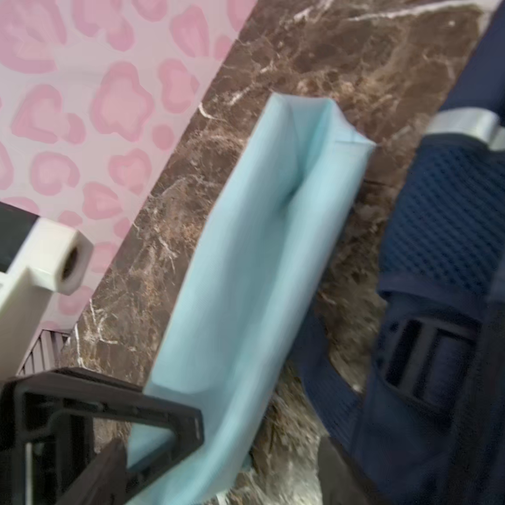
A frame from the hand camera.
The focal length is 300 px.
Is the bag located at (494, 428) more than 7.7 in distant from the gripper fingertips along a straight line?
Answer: No
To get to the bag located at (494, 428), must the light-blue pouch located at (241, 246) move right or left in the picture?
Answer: Right
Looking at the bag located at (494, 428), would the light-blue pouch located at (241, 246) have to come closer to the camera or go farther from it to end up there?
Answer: Closer
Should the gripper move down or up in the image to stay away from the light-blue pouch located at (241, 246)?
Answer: Down
